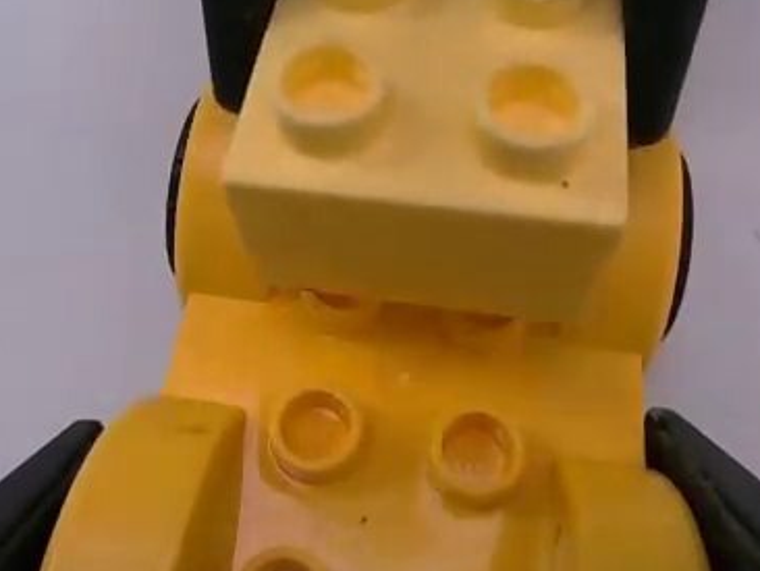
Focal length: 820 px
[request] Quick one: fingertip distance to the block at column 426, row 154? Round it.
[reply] I'd put it at 0.04 m.
